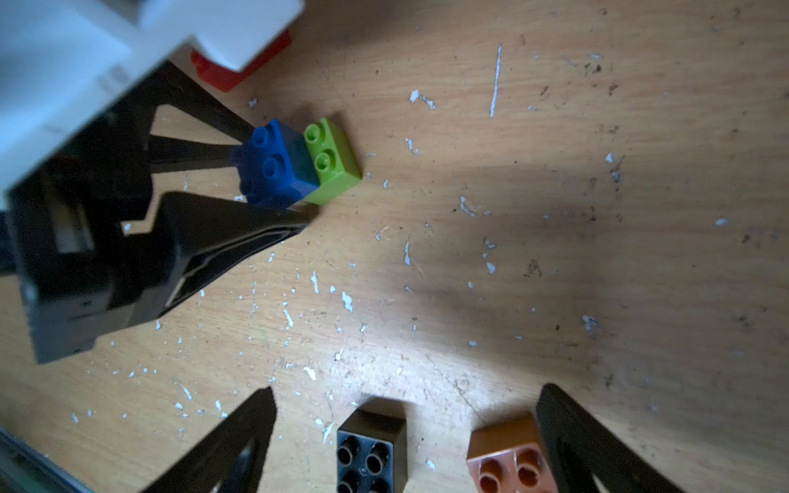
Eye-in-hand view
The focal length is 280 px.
[request] Suppose a hand presses on the camera-view right side of the blue brick @ [273, 165] and shoves it sideways; will the blue brick @ [273, 165] go away from the gripper or toward the gripper? Return JSON.
[reply] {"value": "away from the gripper"}
[request] If the gripper's lateral error is its position minus the orange brick @ [508, 457]'s, with leftward positive in the camera view, is that error negative or positive? Return JSON.
[reply] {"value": "positive"}
[request] Sweeping the black brick @ [370, 448] away from the orange brick @ [508, 457] means moving it which way in the image, right or left? Return JSON.
[reply] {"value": "left"}
[request] Looking from the bottom of the picture upward, is the blue brick @ [273, 165] seen later than the orange brick @ [508, 457]? Return JSON.
[reply] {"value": "yes"}
[request] If a hook dragged the blue brick @ [273, 165] horizontally until it lined up with the picture's centre, would it move left or right? Return JSON.
[reply] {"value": "right"}
